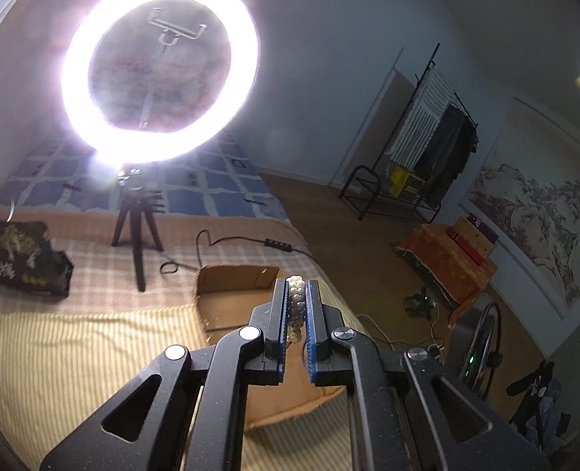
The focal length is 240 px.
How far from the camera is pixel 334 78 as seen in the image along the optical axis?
154.3 cm

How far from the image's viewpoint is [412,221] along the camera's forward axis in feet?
8.356

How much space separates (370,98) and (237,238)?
190.9cm

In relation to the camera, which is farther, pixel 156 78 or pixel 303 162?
pixel 303 162

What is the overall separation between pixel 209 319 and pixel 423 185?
242.9 centimetres

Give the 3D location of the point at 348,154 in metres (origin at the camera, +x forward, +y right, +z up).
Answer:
(2.137, 0.557, 0.761)

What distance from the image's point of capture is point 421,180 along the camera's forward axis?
6.876 ft

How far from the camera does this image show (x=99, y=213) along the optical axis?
0.419 meters

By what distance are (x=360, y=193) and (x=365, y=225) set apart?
0.726m

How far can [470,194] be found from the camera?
252.8 cm

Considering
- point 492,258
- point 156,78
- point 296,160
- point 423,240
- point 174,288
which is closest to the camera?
point 156,78

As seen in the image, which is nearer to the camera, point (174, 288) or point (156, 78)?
point (156, 78)

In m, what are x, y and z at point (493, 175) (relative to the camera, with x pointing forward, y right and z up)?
(2.213, 2.653, 0.756)

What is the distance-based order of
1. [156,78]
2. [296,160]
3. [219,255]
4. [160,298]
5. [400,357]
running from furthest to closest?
[296,160] → [219,255] → [160,298] → [156,78] → [400,357]

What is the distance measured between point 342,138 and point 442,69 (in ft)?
4.656

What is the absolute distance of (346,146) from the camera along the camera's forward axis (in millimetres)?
2066

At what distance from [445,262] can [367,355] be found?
1.675 metres

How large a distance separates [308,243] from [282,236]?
70.0 cm

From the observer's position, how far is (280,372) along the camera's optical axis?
66mm

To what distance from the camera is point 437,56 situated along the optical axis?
1.515 meters

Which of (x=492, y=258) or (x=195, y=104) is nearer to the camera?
(x=195, y=104)

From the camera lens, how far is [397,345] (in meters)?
0.931

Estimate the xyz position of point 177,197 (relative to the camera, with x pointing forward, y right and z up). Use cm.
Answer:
(63.1, -32.3, 10.7)
